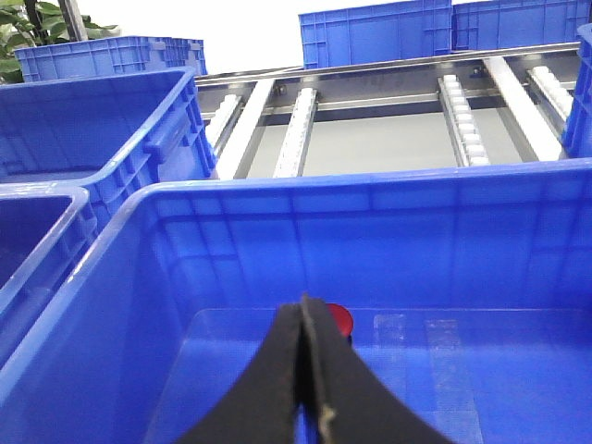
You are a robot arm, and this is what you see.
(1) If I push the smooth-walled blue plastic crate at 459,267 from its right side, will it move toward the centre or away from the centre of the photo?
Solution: toward the centre
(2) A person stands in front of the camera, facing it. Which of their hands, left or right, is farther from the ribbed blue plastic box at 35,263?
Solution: left
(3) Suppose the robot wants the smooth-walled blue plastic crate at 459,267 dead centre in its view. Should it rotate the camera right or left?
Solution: right
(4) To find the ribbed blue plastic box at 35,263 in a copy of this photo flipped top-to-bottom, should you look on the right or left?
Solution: left
